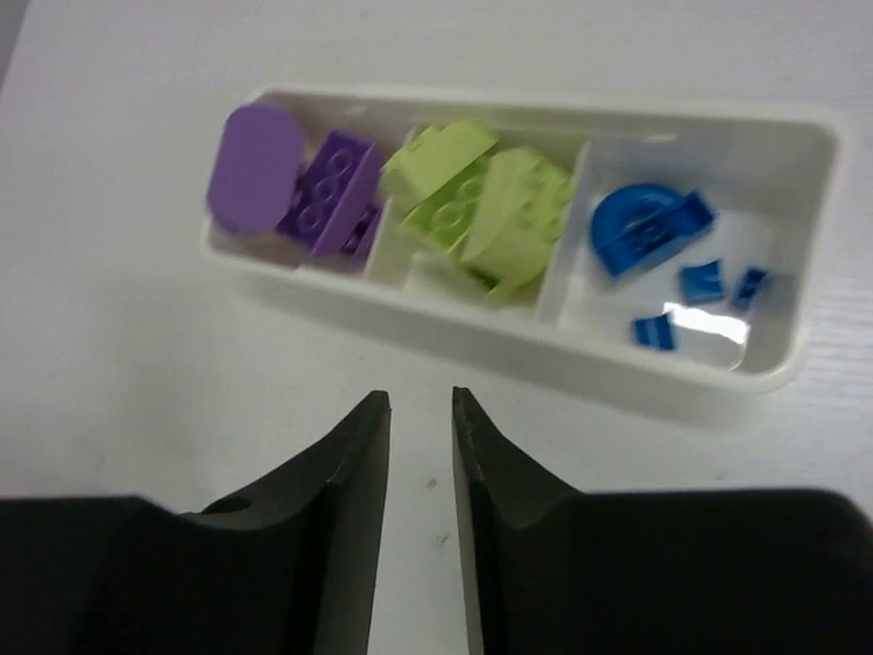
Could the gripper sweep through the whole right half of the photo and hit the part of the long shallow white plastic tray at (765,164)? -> yes
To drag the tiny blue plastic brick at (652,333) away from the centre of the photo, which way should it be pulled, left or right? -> right
